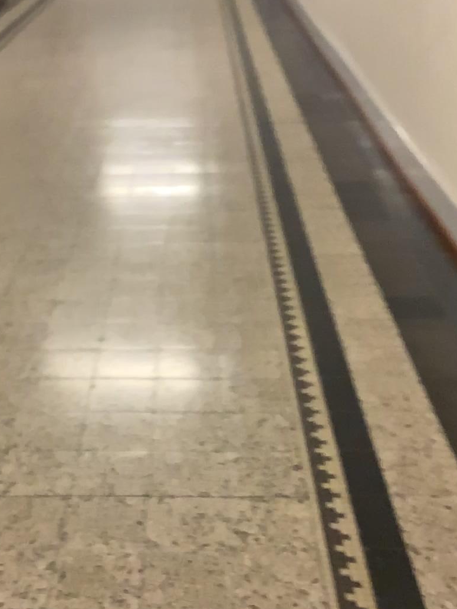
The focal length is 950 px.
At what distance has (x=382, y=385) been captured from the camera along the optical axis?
2.88m

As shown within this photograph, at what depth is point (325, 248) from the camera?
12.8ft

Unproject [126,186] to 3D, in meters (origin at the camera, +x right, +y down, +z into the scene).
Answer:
(-0.50, -0.58, 4.61)

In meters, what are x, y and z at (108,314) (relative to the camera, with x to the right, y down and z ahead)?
(-0.42, 0.04, 3.31)

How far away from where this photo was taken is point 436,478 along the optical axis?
2450mm

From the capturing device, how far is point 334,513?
2.31 meters

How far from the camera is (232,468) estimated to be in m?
2.47

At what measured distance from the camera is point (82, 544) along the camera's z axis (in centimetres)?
218

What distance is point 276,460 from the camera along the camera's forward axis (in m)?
2.52

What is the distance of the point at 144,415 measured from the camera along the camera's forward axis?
8.86 ft

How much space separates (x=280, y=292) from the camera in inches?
138
